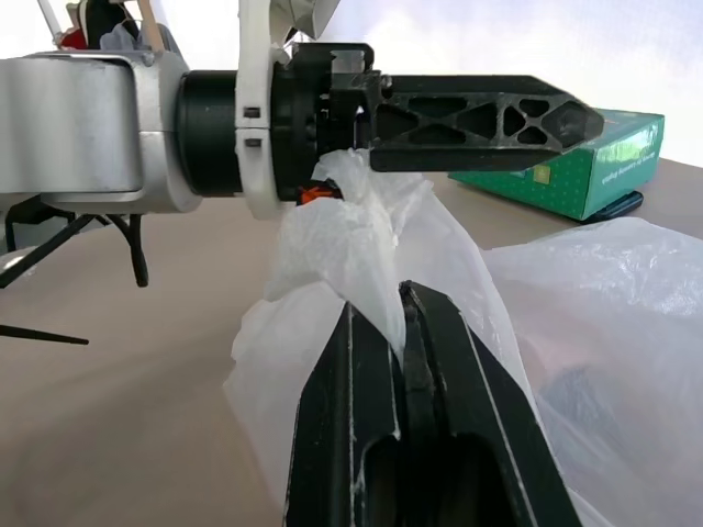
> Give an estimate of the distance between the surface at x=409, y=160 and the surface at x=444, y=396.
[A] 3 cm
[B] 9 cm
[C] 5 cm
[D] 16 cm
[B]
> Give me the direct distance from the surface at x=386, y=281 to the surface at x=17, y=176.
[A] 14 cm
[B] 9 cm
[A]
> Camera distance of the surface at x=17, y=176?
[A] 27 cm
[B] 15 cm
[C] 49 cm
[B]
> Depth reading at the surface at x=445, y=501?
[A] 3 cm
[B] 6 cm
[B]
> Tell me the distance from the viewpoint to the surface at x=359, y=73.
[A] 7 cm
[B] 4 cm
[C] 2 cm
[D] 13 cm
[D]
